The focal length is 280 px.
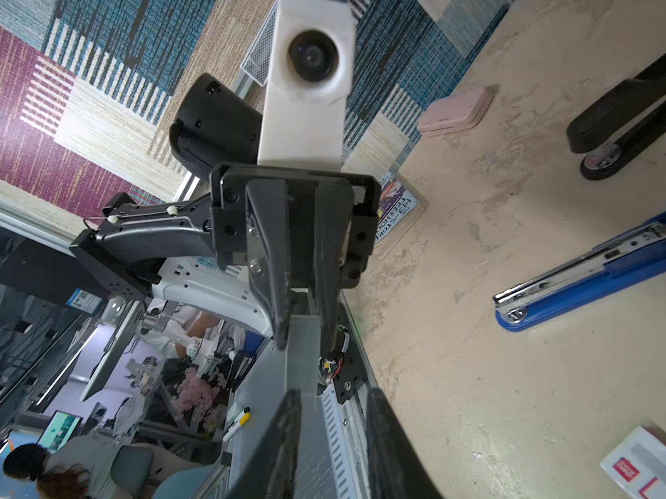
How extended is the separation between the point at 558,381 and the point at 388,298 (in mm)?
269

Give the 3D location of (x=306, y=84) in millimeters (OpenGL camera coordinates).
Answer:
(-12, 71, -127)

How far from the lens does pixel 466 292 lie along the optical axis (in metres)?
0.370

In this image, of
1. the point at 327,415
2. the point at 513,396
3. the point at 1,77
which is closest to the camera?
the point at 513,396

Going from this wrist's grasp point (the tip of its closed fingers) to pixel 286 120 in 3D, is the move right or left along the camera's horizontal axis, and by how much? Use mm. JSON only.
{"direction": "left", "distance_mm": 24}

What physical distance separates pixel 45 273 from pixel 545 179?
108.7cm

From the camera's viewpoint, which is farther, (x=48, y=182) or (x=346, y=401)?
(x=48, y=182)

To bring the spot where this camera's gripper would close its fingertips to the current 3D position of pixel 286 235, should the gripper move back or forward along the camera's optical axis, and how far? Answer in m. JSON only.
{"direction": "forward", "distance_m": 0.028}

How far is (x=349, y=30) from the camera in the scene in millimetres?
114

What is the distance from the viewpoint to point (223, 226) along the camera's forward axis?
167 millimetres

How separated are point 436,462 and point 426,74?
0.730 metres

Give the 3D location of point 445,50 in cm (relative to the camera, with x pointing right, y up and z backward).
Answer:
(27.0, 44.5, -66.5)

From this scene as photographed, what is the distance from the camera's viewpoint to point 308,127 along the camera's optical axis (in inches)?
5.92

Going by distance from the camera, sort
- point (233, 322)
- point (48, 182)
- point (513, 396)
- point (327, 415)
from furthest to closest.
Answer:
point (48, 182) → point (327, 415) → point (233, 322) → point (513, 396)

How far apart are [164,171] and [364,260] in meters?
0.648

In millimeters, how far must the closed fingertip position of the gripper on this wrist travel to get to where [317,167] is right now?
121

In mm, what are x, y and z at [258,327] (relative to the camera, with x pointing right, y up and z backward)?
(-120, -117, -453)

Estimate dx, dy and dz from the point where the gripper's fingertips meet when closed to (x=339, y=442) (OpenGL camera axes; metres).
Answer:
(0.010, -0.232, -0.345)

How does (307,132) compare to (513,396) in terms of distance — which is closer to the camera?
(307,132)

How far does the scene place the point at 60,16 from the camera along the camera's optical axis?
517 mm

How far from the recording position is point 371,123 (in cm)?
70.2

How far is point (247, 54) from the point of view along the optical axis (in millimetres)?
578

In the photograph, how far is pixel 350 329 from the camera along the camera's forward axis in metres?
0.549

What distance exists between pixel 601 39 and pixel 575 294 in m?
0.345

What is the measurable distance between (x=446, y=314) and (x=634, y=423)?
0.195 meters

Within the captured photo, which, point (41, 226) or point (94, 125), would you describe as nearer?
point (94, 125)

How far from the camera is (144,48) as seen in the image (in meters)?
0.558
